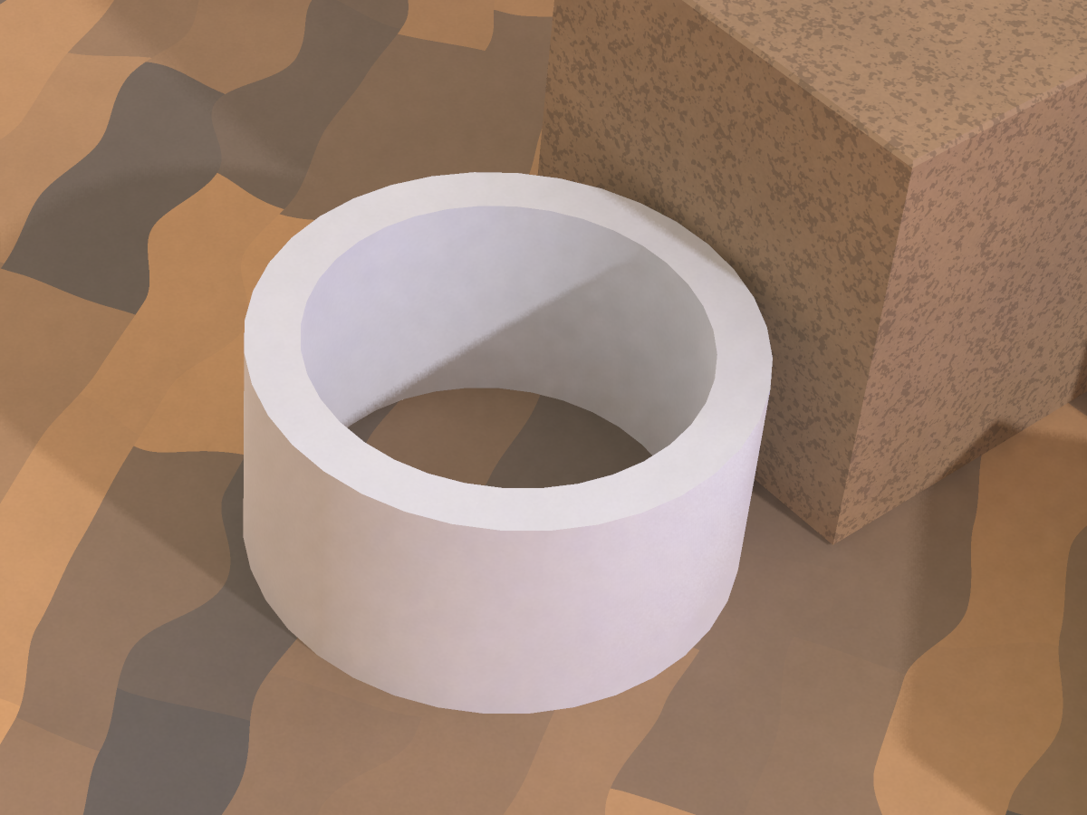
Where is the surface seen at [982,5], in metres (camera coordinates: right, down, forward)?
(0.081, -0.074, 0.525)

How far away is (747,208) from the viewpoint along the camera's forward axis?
53.2 cm

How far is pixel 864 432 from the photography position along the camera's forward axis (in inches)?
21.11

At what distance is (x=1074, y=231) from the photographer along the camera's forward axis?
0.546 metres

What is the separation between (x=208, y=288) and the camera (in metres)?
0.597

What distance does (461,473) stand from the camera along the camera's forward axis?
563mm

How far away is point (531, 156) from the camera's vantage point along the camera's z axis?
0.636m

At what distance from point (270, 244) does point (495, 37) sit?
0.300 ft

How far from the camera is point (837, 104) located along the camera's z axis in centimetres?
50.1

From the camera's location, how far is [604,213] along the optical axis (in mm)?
549

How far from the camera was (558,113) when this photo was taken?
1.861 ft

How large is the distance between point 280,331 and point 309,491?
0.112 ft

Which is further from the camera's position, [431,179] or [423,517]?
[431,179]

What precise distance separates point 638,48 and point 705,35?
21mm

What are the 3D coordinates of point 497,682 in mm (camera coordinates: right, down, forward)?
(-8, 49, 513)

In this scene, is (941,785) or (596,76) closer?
(941,785)

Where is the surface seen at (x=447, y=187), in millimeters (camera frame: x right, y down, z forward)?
(-18, -42, 551)

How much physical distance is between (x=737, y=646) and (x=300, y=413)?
0.096 metres

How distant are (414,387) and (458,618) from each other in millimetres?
85

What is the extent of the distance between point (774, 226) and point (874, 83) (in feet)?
0.118
